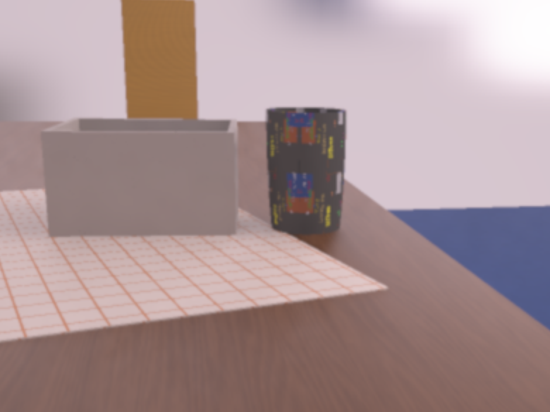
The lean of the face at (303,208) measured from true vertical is 4 degrees.
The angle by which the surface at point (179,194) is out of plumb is 0 degrees.
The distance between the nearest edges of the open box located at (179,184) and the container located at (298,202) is 2.6 cm.
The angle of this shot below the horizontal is 11 degrees.
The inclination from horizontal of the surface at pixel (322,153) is 89 degrees.
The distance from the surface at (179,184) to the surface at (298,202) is 9.8 cm.
